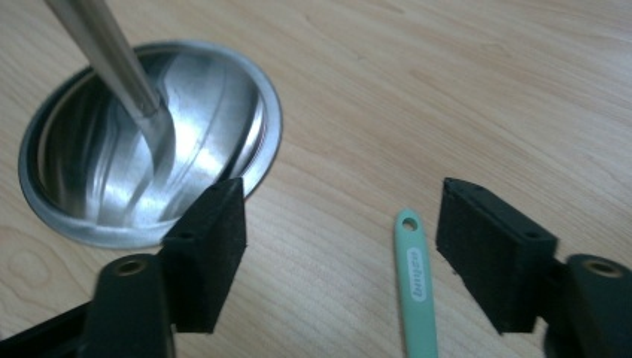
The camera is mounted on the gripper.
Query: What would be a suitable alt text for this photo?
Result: A black gripper over a wood-grain surface with a metal bowl holding a metal utensil and a separate green handle.
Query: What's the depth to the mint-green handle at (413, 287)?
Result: 14.8 cm
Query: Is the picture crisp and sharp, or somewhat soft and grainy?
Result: Somewhat soft and grainy
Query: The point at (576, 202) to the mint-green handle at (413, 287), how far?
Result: 10.9 cm
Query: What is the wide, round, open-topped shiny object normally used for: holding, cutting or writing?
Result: Holding
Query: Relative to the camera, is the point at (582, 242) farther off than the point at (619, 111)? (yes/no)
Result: no
